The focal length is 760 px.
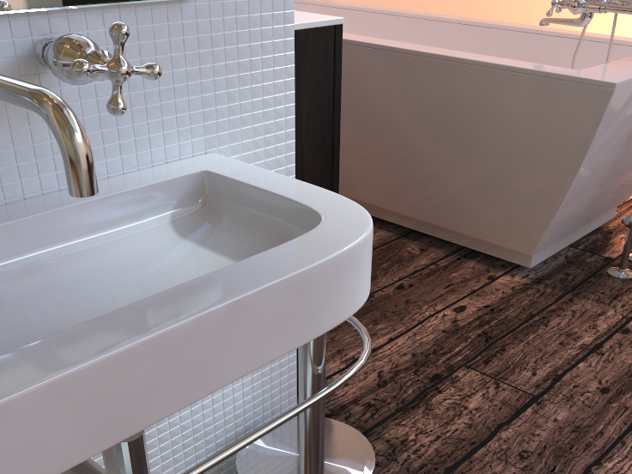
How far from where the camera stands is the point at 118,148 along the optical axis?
2.97ft

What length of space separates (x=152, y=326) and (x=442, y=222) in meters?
2.01

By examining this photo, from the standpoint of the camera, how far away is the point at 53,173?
853 millimetres

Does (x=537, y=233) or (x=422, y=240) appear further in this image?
(x=422, y=240)

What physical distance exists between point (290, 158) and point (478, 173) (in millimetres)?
1319

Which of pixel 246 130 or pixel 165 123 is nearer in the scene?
pixel 165 123

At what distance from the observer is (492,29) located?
9.56 feet

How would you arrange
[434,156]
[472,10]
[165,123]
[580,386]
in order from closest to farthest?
[165,123] → [580,386] → [434,156] → [472,10]

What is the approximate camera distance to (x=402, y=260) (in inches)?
98.4

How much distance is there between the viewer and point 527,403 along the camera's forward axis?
177 cm

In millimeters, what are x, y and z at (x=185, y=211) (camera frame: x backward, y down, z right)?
(-926, -30, -157)

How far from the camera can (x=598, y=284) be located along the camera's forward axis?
2343 millimetres

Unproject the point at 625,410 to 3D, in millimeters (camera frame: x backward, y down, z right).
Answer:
(-1743, 409, 729)

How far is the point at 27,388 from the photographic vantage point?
1.67 feet

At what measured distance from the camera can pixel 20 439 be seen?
0.52 metres

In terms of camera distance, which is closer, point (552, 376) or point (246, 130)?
point (246, 130)

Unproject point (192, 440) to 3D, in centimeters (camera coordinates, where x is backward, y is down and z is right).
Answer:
(-118, 32, -19)

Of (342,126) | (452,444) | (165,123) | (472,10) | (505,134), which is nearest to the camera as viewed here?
(165,123)

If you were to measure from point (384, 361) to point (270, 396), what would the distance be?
0.70 metres

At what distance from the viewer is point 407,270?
2427mm

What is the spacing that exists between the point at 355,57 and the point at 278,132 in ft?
4.90

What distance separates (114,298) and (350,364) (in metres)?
1.23

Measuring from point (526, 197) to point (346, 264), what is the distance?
1.63m
